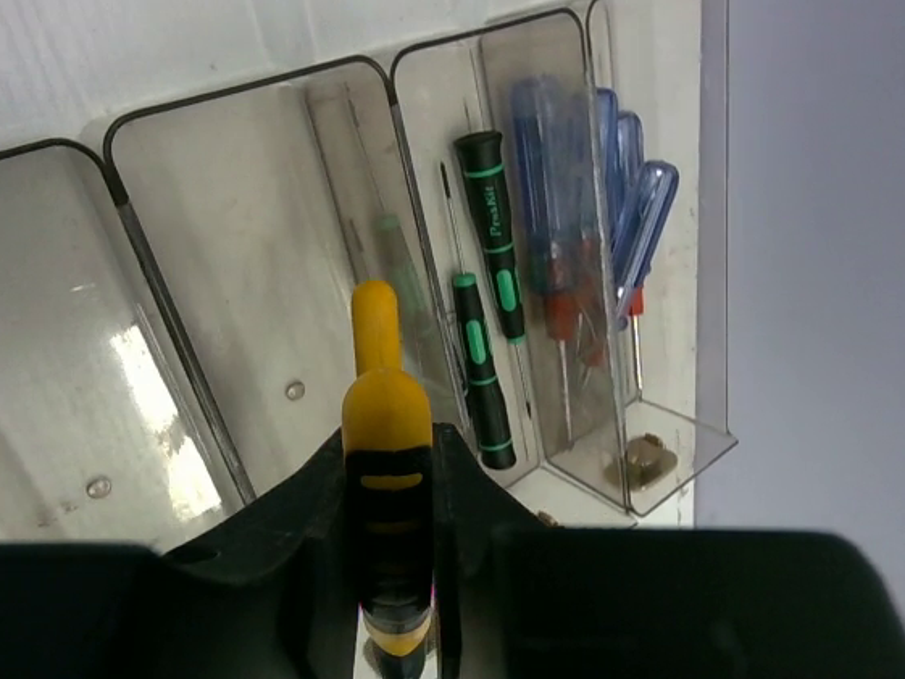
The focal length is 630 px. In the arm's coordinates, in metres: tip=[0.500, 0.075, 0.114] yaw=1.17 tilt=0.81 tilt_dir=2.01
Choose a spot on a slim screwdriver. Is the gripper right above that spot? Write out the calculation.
Slim screwdriver: pixel (487, 410)
Where the gripper would land: (240, 336)
Offset right in the image ~ 0.107 m
Offset up in the image ~ -0.050 m
Image right, in the arm's axes = (cos(yaw), sin(yaw)) = (cos(1.17), sin(1.17)) = (0.390, 0.921)
Image up, in the arm's axes = (-sin(yaw), cos(yaw)) = (-0.921, 0.390)
Move = offset right * image right + offset up * image up = 0.107 * (0.390, 0.921) + (-0.050) * (-0.921, 0.390) = (0.088, 0.079) m
Goal = tip + move = (0.500, 0.075) + (0.088, 0.079) = (0.588, 0.154) m
Distance to move = sqrt(0.088**2 + 0.079**2) = 0.118 m
Lined up (within 0.02 m)? 0.118 >= 0.02, so no
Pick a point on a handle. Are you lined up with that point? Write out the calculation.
Handle: pixel (476, 149)
Where the gripper would land: (240, 336)
Offset right in the image ~ 0.100 m
Offset up in the image ~ 0.066 m
Image right, in the arm's axes = (cos(yaw), sin(yaw)) = (cos(1.17), sin(1.17)) = (0.390, 0.921)
Image up, in the arm's axes = (-sin(yaw), cos(yaw)) = (-0.921, 0.390)
Move = offset right * image right + offset up * image up = 0.100 * (0.390, 0.921) + 0.066 * (-0.921, 0.390) = (-0.022, 0.118) m
Goal = tip + move = (0.500, 0.075) + (-0.022, 0.118) = (0.478, 0.193) m
Distance to move = sqrt((-0.022)**2 + 0.118**2) = 0.120 m
Lined up (within 0.02 m)? 0.120 >= 0.02, so no
